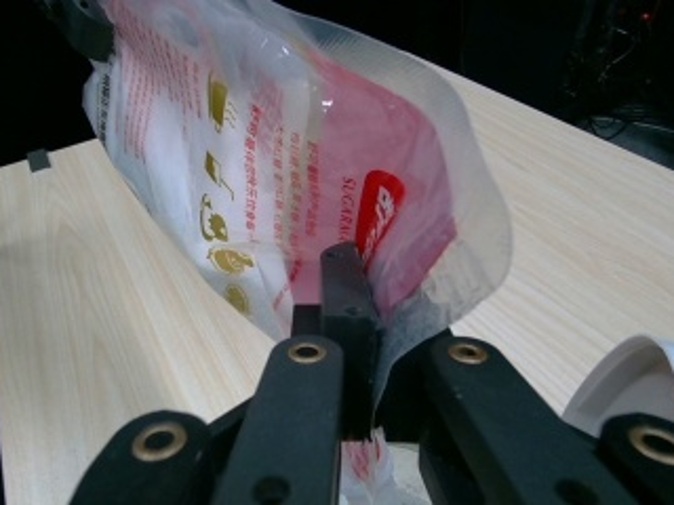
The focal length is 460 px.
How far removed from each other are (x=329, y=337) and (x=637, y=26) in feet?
6.65

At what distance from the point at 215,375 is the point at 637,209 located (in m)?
0.39

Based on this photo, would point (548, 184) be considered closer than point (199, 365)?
No

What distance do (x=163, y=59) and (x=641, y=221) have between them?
0.41 metres

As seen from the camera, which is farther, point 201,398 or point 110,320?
point 110,320

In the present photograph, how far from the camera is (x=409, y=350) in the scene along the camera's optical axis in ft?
0.25

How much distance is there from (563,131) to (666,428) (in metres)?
0.53

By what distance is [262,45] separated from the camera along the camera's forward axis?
0.12 metres

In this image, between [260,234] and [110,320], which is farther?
[110,320]

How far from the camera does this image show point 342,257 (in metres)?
0.11

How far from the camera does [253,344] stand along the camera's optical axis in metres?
0.32

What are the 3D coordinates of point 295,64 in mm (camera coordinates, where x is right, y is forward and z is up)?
(-10, 110, 46)

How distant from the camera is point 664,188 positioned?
0.43 m

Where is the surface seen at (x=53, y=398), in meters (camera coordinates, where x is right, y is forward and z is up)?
(-0.186, 0.292, -0.096)

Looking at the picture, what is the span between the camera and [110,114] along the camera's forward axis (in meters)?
0.18

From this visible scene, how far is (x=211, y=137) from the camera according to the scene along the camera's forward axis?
0.16 meters

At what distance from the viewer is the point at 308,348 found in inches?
2.88

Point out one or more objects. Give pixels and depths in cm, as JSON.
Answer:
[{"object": "bag", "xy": [298, 158], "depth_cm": 12.8}]
